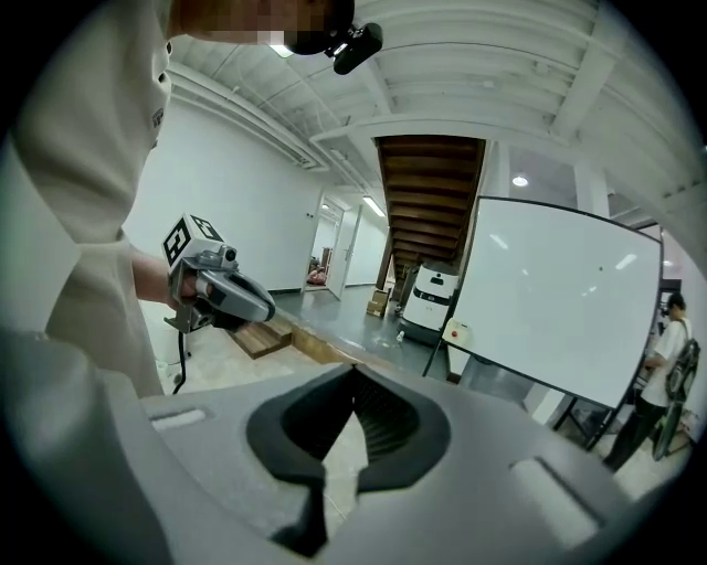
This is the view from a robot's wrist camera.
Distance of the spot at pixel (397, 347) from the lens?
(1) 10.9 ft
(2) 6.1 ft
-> (2) 6.1 ft
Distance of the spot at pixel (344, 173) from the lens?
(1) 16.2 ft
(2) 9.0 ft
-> (2) 9.0 ft
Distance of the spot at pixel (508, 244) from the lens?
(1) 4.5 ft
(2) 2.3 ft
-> (2) 2.3 ft
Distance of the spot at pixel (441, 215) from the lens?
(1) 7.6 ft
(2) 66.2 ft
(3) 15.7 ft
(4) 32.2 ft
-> (1) 7.6 ft
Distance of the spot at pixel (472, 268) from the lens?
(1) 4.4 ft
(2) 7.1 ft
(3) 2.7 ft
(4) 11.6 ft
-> (3) 2.7 ft
